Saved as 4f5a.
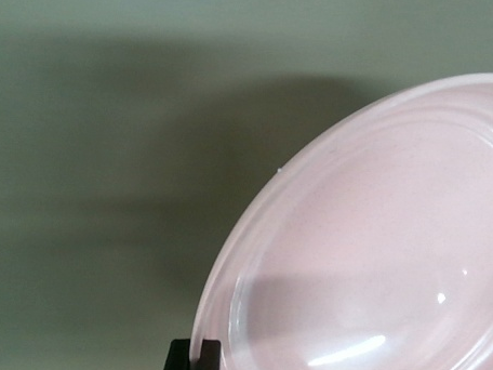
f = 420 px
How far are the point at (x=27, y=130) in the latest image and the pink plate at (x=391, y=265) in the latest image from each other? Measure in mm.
Close to 222 millimetres.
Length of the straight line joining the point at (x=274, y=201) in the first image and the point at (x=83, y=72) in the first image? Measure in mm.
Estimated: 170 millimetres.
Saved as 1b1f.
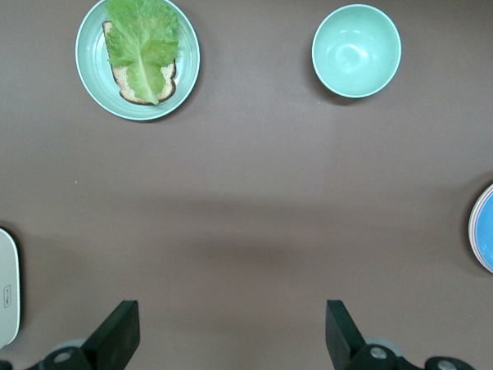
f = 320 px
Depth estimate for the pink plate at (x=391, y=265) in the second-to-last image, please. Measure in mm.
169 millimetres, roughly.
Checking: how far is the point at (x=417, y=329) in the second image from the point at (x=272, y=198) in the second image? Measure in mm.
375 millimetres or so.
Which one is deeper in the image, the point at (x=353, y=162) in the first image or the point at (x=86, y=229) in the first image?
The point at (x=86, y=229) in the first image is further away.
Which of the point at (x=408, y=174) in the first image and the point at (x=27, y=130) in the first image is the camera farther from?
It's the point at (x=27, y=130) in the first image.
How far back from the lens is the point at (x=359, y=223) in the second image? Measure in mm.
Somewhere near 561 millimetres.
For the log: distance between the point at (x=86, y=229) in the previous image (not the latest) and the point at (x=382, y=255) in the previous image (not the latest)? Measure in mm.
About 206 millimetres.
